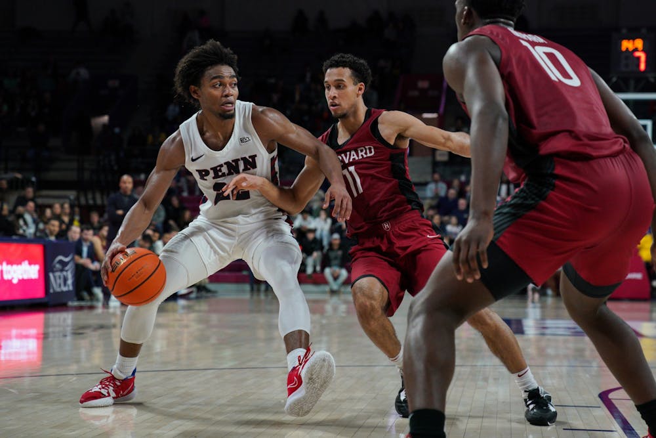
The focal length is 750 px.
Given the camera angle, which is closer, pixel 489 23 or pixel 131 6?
pixel 489 23

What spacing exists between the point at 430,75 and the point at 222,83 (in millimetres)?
19407

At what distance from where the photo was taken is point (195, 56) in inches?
175

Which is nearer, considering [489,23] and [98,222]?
[489,23]

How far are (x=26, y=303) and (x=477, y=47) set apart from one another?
10137 mm

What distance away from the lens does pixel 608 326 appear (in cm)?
306

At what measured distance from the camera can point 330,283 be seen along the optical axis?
597 inches

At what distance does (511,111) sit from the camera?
2.57m

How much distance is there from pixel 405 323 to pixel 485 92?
7.58 m

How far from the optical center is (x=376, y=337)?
4.14 meters

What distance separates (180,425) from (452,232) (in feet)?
39.0

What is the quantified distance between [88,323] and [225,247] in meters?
5.57

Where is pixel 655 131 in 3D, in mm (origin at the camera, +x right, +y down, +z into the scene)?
(6638, -1768, 15195)

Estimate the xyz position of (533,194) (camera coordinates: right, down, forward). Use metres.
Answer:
(0.69, -0.08, 2.53)

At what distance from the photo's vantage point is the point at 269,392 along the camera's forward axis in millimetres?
4758

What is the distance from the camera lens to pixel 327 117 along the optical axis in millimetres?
21109

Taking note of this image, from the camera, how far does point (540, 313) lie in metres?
11.1

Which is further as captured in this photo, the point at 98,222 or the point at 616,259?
the point at 98,222

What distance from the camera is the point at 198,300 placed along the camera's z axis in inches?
554

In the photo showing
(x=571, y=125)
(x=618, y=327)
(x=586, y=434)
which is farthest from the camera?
(x=586, y=434)

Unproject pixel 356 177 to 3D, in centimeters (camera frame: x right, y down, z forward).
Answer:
(17, -24, 442)

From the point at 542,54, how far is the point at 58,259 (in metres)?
10.7

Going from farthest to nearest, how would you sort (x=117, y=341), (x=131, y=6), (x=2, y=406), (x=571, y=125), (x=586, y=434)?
(x=131, y=6)
(x=117, y=341)
(x=2, y=406)
(x=586, y=434)
(x=571, y=125)
